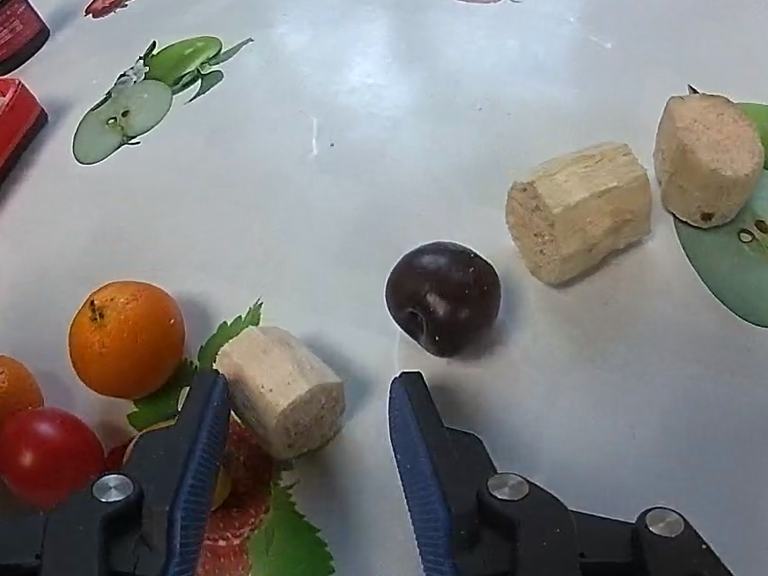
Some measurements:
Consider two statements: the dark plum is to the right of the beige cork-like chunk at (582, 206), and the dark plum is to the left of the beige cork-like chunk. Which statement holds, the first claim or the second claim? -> the second claim
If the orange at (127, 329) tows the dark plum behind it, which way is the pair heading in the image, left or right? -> left
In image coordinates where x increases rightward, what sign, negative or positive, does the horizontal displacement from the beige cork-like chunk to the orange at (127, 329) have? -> negative
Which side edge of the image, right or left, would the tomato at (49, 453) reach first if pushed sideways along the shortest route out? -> left
